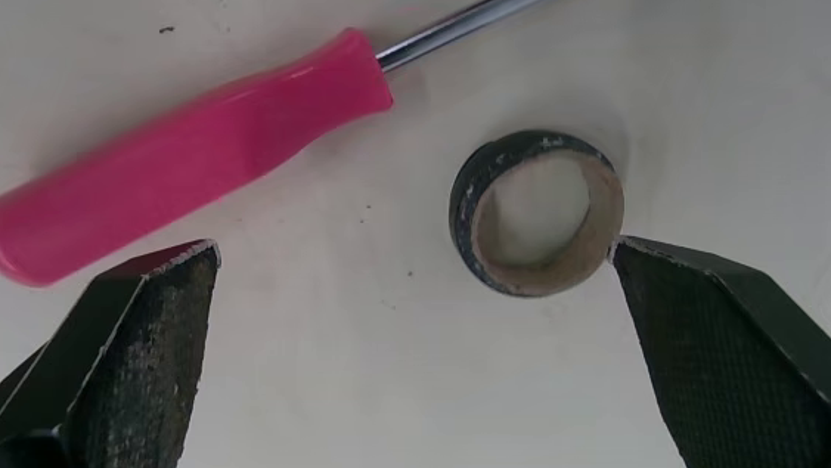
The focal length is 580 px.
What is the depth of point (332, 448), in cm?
16.9
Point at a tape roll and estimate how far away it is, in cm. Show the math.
Position in the image: (558, 273)
Edge pixels: (449, 213), (622, 213)
Size in the image = 622 - 449 = 173 px
Real size ≈ 4.3 cm
Distance from the camera = focal length × real size / size in the image = 580 × 4.3 / 173 = 14.4 cm
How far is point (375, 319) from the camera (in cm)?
15.7
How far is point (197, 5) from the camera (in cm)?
12.4
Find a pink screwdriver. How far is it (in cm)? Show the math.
Position in the image: (56, 223)
Edge pixels: (342, 33), (381, 110)
Size in the image = √((381 - 342)² + (110 - 33)²) = 86 px
Real size ≈ 1.8 cm
Distance from the camera = focal length × real size / size in the image = 580 × 1.8 / 86 = 12.1 cm
